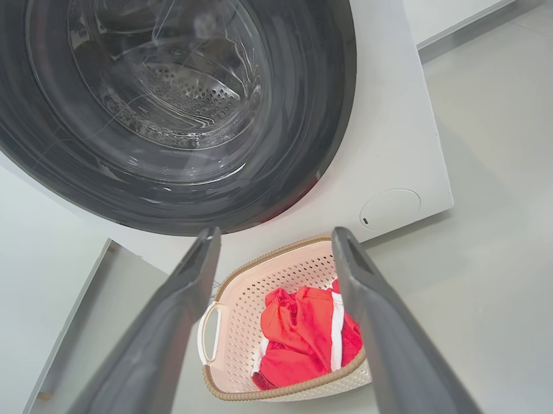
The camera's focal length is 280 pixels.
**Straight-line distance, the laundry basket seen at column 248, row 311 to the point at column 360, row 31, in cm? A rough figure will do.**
50

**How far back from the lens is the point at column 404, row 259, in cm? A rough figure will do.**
55

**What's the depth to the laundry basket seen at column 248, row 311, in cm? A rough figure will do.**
57

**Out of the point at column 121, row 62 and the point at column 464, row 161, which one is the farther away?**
point at column 464, row 161

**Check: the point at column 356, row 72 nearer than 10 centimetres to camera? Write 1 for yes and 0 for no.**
0

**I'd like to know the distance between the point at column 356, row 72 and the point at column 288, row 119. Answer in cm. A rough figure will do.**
10

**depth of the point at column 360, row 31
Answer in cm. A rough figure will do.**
35

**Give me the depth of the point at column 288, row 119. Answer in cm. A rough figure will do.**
40

